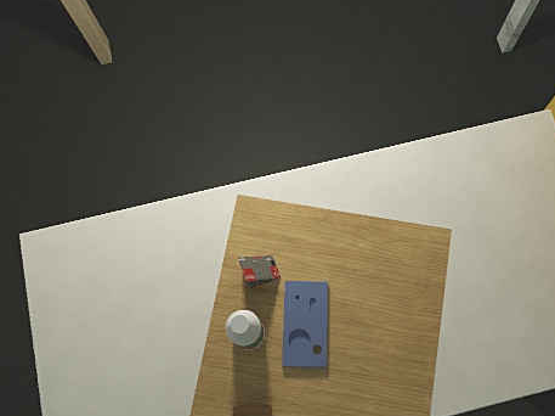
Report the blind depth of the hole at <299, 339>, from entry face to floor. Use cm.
0.7 centimeters

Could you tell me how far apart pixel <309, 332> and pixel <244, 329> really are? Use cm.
17.4 centimeters

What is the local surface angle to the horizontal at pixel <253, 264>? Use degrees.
52 deg

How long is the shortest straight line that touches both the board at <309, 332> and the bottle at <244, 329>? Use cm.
3.4 centimeters

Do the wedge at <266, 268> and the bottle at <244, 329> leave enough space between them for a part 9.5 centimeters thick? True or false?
False

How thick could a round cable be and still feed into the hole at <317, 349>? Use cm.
1.7 centimeters

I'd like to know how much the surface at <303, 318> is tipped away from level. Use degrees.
0 deg

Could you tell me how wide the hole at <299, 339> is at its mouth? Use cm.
4.0 centimeters

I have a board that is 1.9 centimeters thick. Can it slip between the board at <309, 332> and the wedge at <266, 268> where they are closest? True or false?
False

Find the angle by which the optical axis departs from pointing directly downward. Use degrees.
18 deg

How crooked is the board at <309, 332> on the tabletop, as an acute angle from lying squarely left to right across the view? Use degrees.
88 deg

